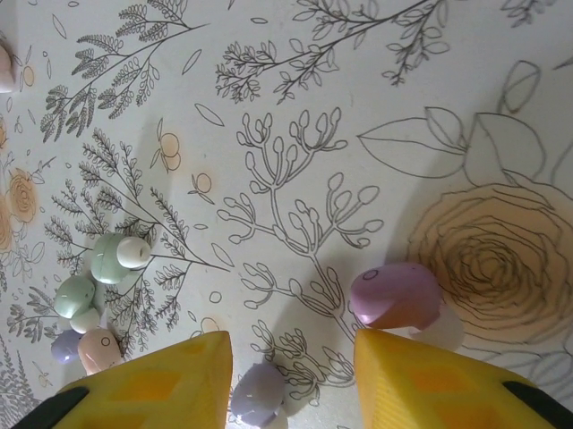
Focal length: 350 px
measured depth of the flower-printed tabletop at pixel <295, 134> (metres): 0.100
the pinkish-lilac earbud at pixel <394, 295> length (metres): 0.026
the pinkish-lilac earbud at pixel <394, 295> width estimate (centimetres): 1.6
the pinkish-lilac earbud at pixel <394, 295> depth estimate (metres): 0.083
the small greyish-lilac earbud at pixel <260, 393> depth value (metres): 0.109
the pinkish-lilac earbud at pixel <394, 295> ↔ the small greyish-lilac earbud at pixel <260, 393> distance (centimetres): 5.7
